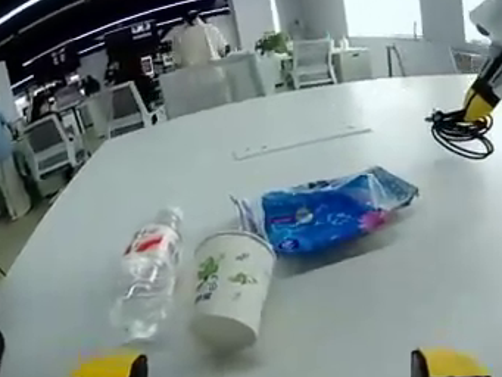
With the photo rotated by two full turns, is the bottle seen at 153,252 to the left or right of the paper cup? Left
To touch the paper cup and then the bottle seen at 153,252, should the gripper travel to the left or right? Left
